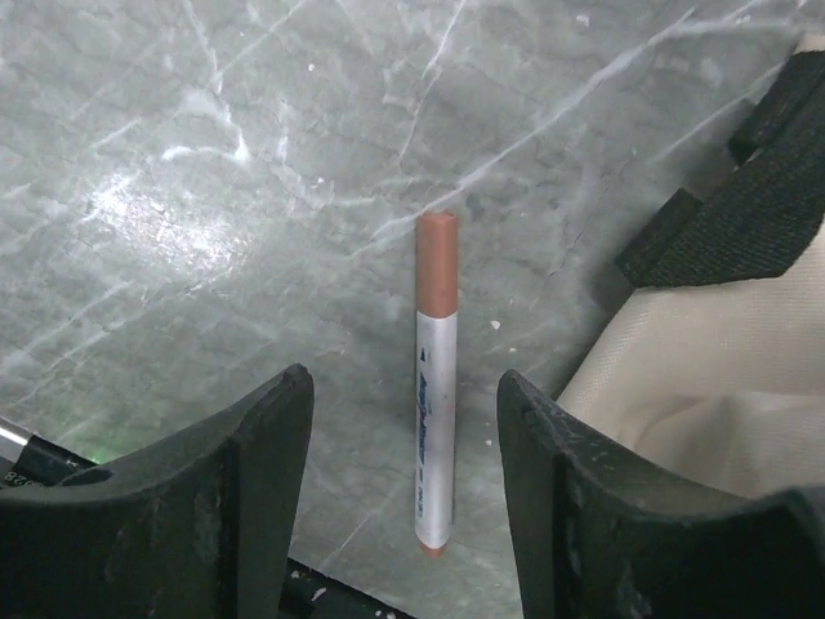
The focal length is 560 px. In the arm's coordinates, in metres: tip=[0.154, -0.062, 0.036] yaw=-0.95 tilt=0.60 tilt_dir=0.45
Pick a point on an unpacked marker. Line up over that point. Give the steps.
Unpacked marker: pixel (437, 387)
Going straight down, the gripper lands at: (396, 335)
Error right in the image ≈ 0.013 m
Error up in the image ≈ -0.015 m
Image right, in the arm's axes = (cos(yaw), sin(yaw)) = (cos(-0.95), sin(-0.95)) = (0.582, -0.813)
Image up, in the arm's axes = (-sin(yaw), cos(yaw)) = (0.813, 0.582)
Move = error right * image right + error up * image up = 0.013 * (0.582, -0.813) + (-0.015) * (0.813, 0.582) = (-0.005, -0.019) m
Target = tip + move = (0.154, -0.062) + (-0.005, -0.019) = (0.149, -0.081) m
Distance to move = sqrt((-0.005)^2 + (-0.019)^2) = 0.01965 m
Lined up before the move (within 0.02 m)? 0.01965 < 0.02, so yes
